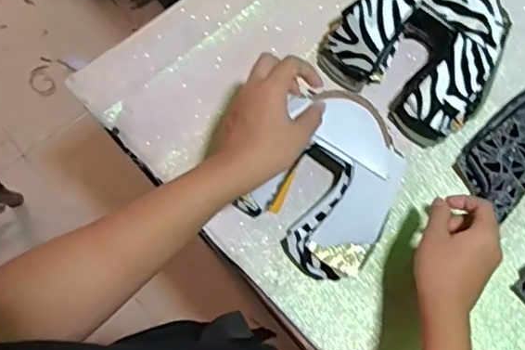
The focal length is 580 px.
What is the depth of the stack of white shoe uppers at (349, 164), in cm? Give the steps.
Opposite edges: (385, 121), (282, 250)
Physical size ≈ 16.1 cm
Apparent size = √((385 - 282)² + (250 - 121)²) = 165 px
Depth = focal length · physical size / apparent size = 580 · 16.1 / 165 = 56.6 cm
